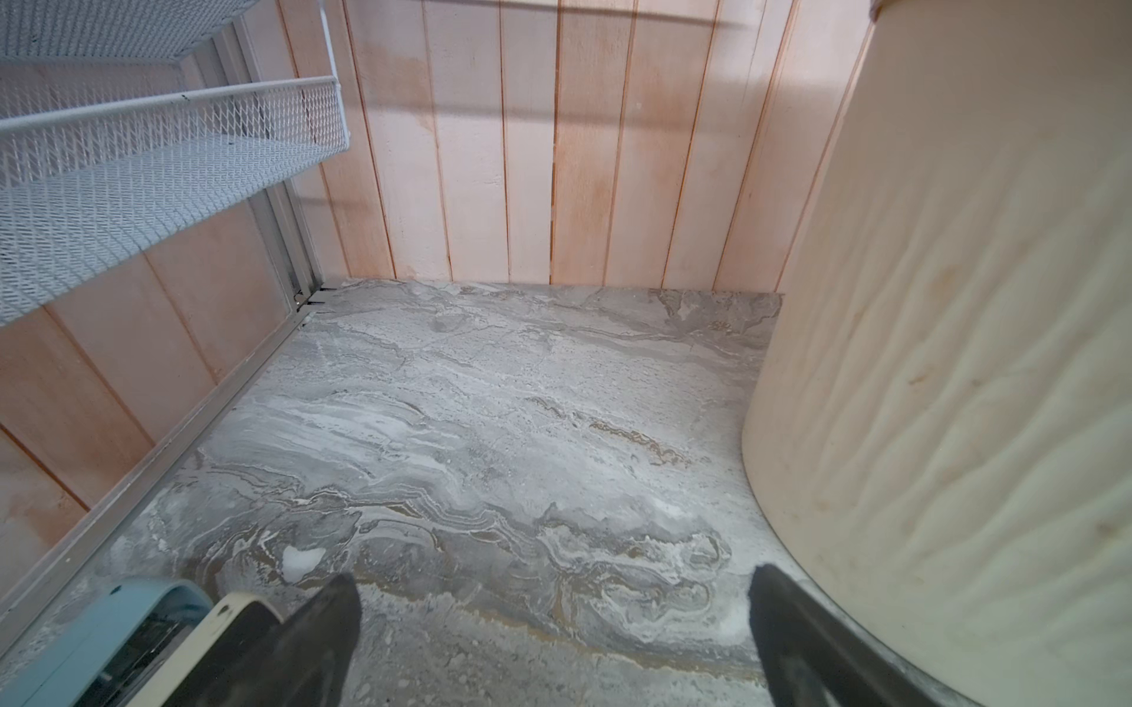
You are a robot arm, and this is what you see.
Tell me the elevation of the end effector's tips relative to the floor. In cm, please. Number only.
11

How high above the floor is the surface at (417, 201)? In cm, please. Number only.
7

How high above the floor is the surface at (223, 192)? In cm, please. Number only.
14

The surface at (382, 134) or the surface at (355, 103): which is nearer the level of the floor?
surface at (382, 134)

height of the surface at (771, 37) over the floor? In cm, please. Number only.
21

